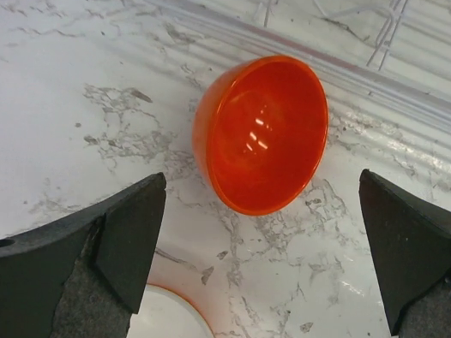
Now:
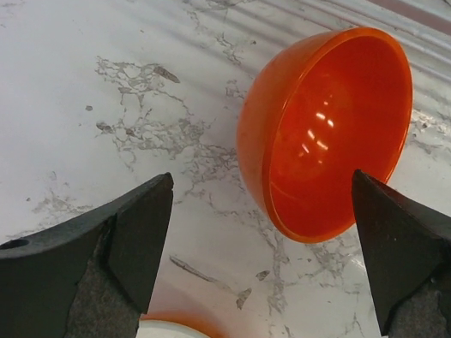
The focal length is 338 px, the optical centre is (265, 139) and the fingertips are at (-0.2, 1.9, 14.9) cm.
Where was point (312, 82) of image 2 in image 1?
[249, 96]
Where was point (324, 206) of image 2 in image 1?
[265, 192]
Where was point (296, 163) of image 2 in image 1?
[242, 158]
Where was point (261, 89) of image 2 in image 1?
[208, 100]
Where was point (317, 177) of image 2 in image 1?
[260, 169]
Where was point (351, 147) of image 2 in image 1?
[286, 146]
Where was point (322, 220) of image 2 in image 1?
[263, 201]
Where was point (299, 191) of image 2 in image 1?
[246, 181]
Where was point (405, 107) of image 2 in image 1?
[323, 115]
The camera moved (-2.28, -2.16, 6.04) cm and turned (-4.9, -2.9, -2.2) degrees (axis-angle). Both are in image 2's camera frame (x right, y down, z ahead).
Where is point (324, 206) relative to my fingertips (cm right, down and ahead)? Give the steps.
In image 1: (265, 192)
Lens distortion: small
With the camera's turn undone = (265, 192) rotated by (4.9, 2.9, 2.2) degrees = (281, 163)
Parallax in x = 281 - 324 = -43 px
Pixels from centre = 281 - 265 = 16 px
Depth = (focal length * move right - pixels from centre * move ahead) / parallax = (338 * (-2.28) - 16 * 6.04) / (-43) = (-770.64 - 96.64) / (-43) = -867.28 / (-43) = 20.2 cm
Right of the camera = (x - centre x) * depth / focal length = (324 - 265) * 20.2 / 338 = 3.5 cm
Down from the camera = (y - centre y) * depth / focal length = (206 - 139) * 20.2 / 338 = 4.0 cm
From the fingertips = (right, down, depth) - fingertips = (3.5, 4.0, 20.2) - (-0.2, 1.9, 14.9) = (3.7, 2.1, 5.3) cm
Between the fingers? no
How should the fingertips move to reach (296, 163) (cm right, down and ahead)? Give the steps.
In image 1: (242, 158)
Lens distortion: small
With the camera's turn undone = (242, 158) rotated by (4.9, 2.9, 2.2) degrees = (259, 128)
Parallax in x = 259 - 296 = -37 px
Pixels from centre = 259 - 265 = -6 px
Depth = (focal length * move right - pixels from centre * move ahead) / parallax = (338 * (-2.28) - (-6) * 6.04) / (-37) = (-770.64 - (-36.24)) / (-37) = -734.4 / (-37) = 19.8 cm
Right of the camera = (x - centre x) * depth / focal length = (296 - 265) * 19.8 / 338 = 1.8 cm
Down from the camera = (y - centre y) * depth / focal length = (163 - 139) * 19.8 / 338 = 1.4 cm
From the fingertips = (right, down, depth) - fingertips = (1.8, 1.4, 19.8) - (-0.2, 1.9, 14.9) = (2.0, -0.5, 4.9) cm
Between the fingers? no
